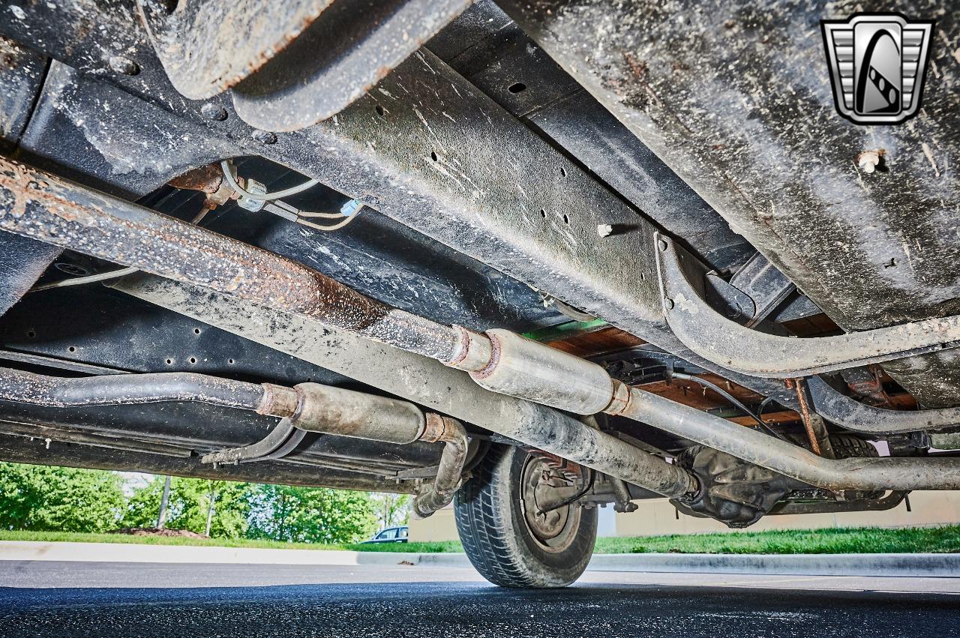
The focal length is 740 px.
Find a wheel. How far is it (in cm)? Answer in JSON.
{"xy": [520, 518], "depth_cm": 283.6}
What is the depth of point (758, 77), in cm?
93.8
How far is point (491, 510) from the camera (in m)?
2.75
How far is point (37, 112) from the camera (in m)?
0.97
